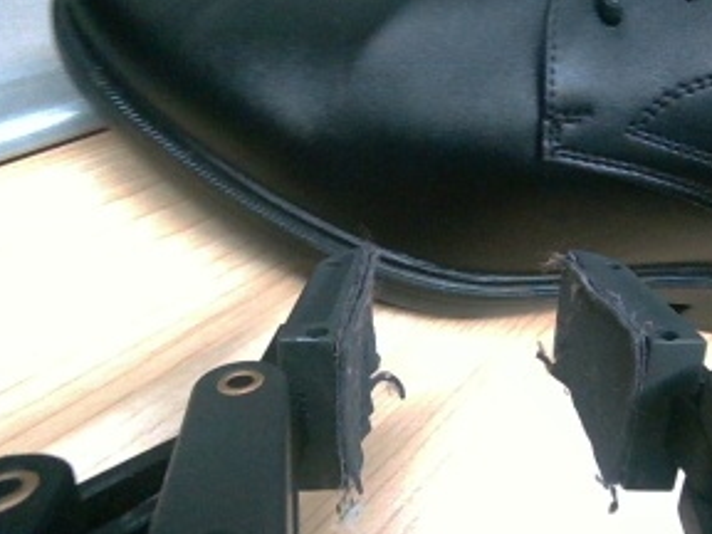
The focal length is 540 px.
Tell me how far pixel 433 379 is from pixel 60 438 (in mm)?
94

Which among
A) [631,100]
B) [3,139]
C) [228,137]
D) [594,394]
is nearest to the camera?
[594,394]

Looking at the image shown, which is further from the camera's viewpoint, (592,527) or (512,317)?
(512,317)

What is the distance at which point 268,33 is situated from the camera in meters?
0.138

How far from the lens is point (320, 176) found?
139 mm

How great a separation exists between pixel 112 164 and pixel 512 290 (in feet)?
0.420

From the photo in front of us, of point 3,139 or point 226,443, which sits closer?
point 226,443

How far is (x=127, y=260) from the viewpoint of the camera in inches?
6.25

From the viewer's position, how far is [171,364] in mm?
145

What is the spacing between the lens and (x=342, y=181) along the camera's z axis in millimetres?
139

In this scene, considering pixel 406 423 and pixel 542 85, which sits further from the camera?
pixel 406 423

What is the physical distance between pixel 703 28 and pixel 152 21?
0.134m

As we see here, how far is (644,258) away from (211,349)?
12.3 centimetres

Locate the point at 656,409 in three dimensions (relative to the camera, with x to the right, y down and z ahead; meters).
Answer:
(0.044, 0.021, 0.073)

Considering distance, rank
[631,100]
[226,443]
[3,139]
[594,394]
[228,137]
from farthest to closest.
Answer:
[3,139] → [228,137] → [631,100] → [594,394] → [226,443]

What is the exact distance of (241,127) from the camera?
140 millimetres

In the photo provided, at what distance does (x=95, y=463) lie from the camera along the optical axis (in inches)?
5.12

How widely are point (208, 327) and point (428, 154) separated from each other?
76 millimetres

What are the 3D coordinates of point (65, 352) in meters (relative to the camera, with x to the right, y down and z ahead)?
(-0.072, 0.021, 0.143)

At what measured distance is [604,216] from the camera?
0.442 ft

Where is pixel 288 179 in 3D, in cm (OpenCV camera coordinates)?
(-1.7, -2.2, 14.1)

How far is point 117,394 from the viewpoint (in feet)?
0.456

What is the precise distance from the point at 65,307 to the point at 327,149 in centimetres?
8.0
